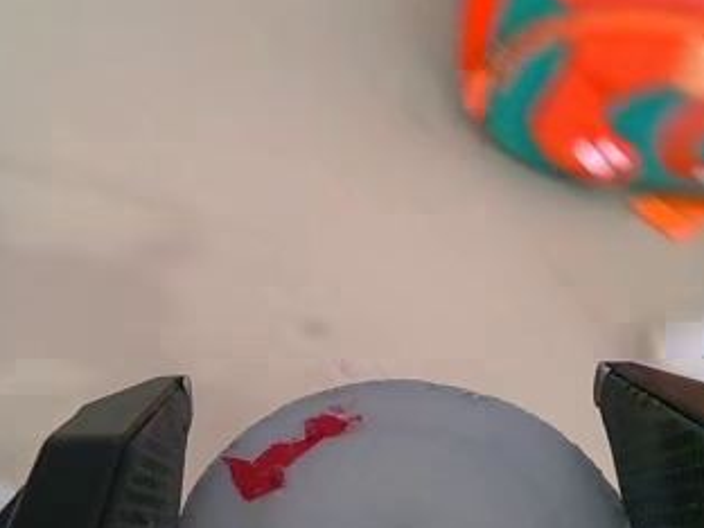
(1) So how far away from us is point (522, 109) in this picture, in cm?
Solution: 41.1 centimetres
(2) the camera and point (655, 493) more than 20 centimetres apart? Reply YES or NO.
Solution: NO
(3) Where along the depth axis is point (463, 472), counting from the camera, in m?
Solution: 0.092 metres
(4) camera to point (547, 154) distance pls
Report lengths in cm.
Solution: 41.2 centimetres
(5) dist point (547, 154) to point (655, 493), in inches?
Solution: 13.3 inches
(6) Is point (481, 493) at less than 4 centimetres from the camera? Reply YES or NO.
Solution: NO
